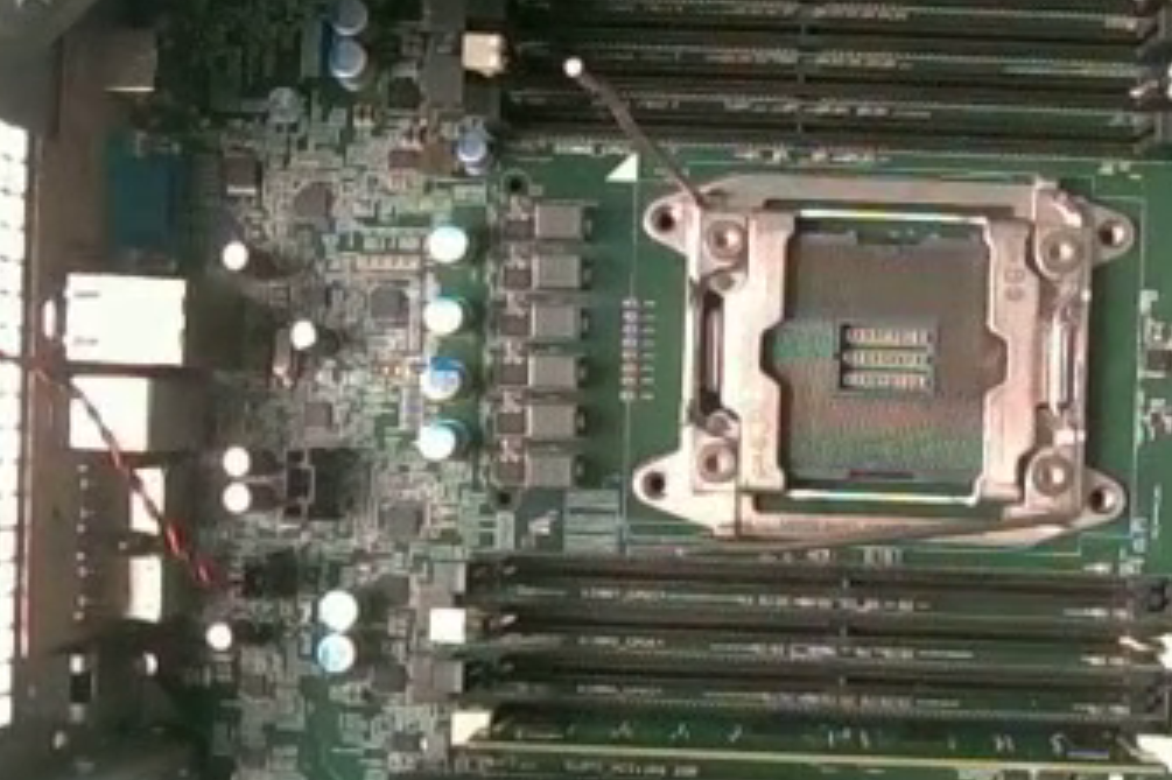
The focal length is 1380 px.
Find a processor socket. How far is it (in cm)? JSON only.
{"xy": [886, 327], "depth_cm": 29.2}
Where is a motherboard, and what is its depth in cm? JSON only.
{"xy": [809, 410], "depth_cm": 29.2}
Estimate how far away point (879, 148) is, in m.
0.29
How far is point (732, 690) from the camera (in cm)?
29.4
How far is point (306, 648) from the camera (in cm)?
29.6
